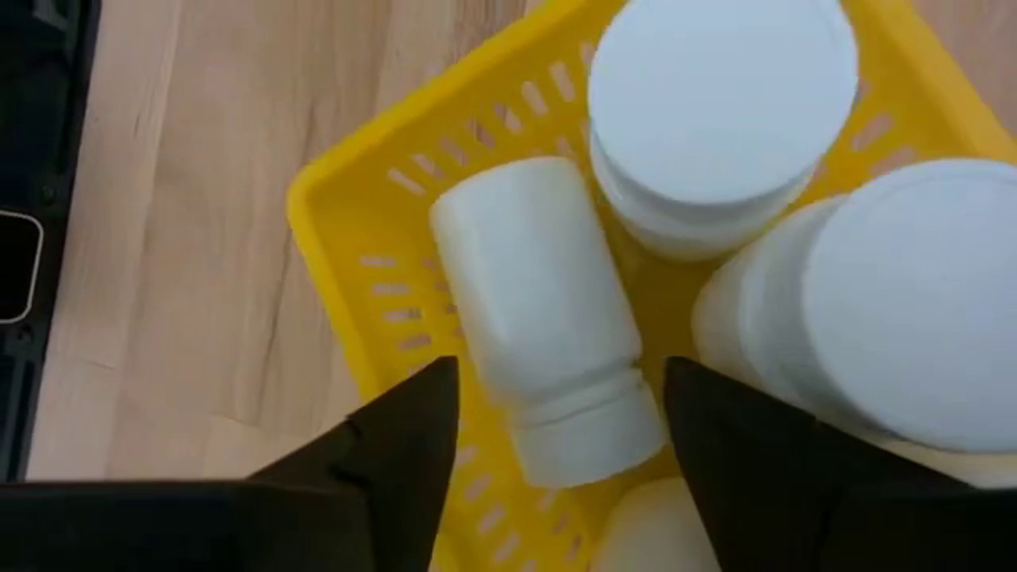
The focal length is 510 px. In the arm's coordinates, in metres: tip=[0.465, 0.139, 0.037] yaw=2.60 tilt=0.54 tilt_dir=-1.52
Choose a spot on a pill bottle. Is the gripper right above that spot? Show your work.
Pill bottle: pixel (549, 324)
Spot straight below the gripper: (561, 377)
Gap right in the image ≈ -0.002 m
Gap up in the image ≈ 0.011 m
Image right, in the arm's axes = (cos(yaw), sin(yaw)) = (cos(2.60), sin(2.60)) = (-0.857, 0.516)
Image up, in the arm's axes = (-sin(yaw), cos(yaw)) = (-0.516, -0.857)
Move = gap right * image right + gap up * image up = -0.002 * (-0.857, 0.516) + 0.011 * (-0.516, -0.857) = (-0.004, -0.010) m
New position = tip + move = (0.465, 0.139) + (-0.004, -0.010) = (0.461, 0.129) m
Distance to move = sqrt((-0.004)^2 + (-0.010)^2) = 0.011 m
Lined up (within 0.02 m)? 0.011 < 0.02, so yes
